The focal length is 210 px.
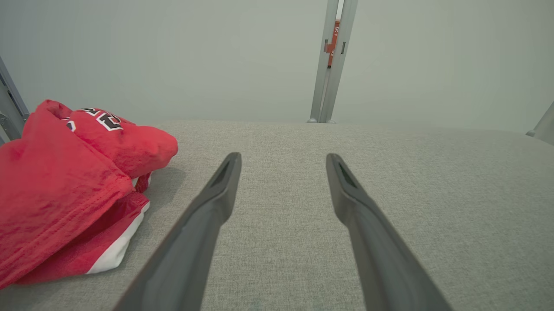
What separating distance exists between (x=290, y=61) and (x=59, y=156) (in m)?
0.611

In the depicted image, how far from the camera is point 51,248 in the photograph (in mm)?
148

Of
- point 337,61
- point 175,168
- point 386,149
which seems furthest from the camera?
point 337,61

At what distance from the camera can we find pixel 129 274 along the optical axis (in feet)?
0.574

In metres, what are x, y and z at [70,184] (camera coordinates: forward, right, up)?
(0.156, -0.159, -0.028)

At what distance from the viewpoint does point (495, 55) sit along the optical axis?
67.0 centimetres

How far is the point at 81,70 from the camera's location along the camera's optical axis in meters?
0.627

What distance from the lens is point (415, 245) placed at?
211 millimetres

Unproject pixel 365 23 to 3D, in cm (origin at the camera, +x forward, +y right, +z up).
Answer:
(60.7, 25.9, 36.5)

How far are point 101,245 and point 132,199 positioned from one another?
45 millimetres

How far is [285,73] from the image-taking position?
2.226 feet

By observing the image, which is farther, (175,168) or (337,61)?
(337,61)

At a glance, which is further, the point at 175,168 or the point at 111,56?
the point at 111,56

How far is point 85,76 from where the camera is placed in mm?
637

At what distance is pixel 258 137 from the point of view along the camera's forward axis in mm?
374

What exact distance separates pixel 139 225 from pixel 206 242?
0.192 meters

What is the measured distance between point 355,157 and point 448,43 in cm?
62.7

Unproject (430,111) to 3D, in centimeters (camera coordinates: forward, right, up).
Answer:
(77.3, 57.6, 13.8)

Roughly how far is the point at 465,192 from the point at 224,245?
1.056ft

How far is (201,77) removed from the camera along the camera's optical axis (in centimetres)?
66.7

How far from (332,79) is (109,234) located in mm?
683

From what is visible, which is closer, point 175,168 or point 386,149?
point 175,168

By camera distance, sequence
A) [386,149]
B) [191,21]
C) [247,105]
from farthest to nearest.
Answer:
[247,105]
[191,21]
[386,149]
